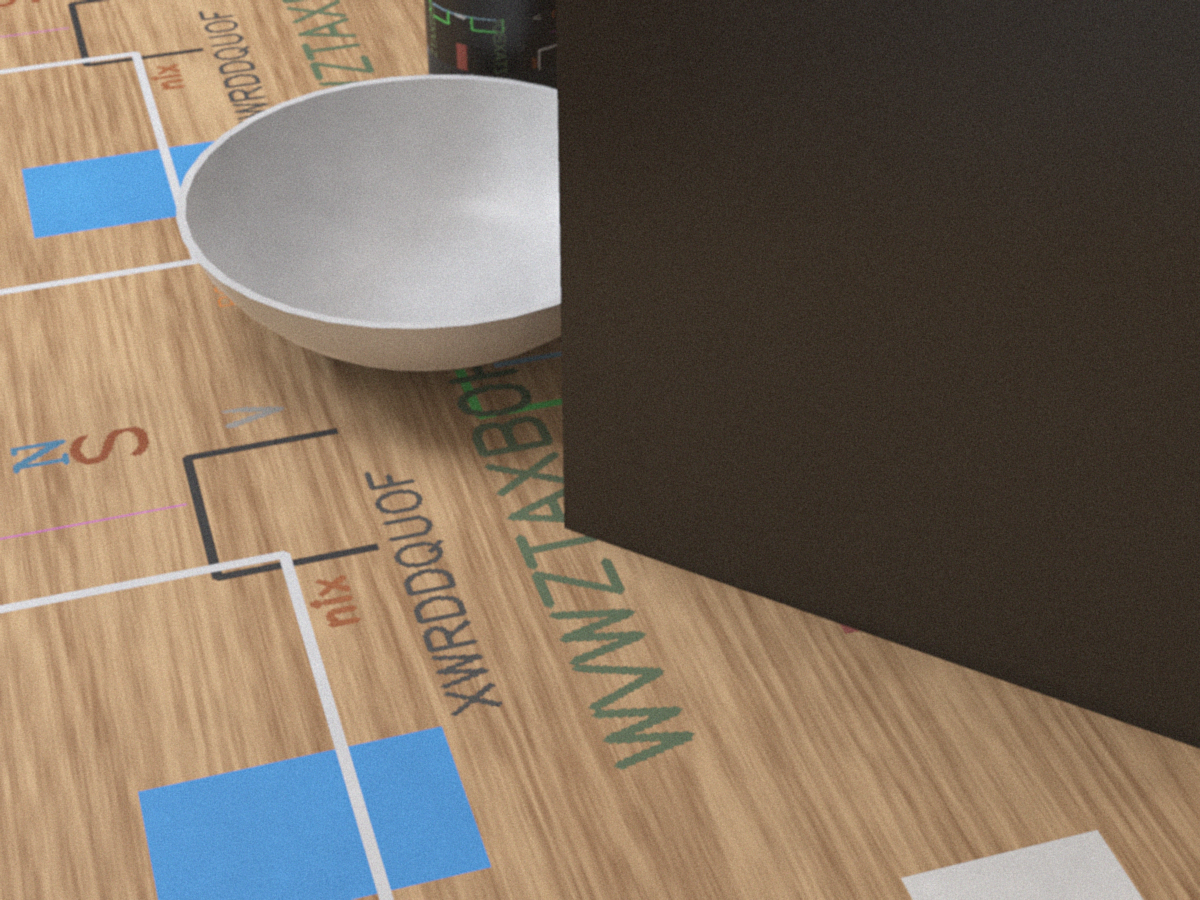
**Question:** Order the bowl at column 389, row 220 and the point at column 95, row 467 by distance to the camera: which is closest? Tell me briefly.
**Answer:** Closer: the point at column 95, row 467

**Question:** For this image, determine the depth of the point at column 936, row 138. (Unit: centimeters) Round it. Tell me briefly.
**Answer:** Estimated at 51 centimeters.

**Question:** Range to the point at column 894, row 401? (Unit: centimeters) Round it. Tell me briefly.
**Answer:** Approximately 56 centimeters.

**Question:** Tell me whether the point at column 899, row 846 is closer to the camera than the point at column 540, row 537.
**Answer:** yep

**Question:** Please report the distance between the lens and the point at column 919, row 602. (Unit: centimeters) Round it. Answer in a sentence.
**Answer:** The depth is 60 centimeters.

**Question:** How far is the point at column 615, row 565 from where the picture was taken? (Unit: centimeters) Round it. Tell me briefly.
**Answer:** Roughly 64 centimeters.

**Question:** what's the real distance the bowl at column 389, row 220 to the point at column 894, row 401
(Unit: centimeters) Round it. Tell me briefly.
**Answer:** Close to 28 centimeters.

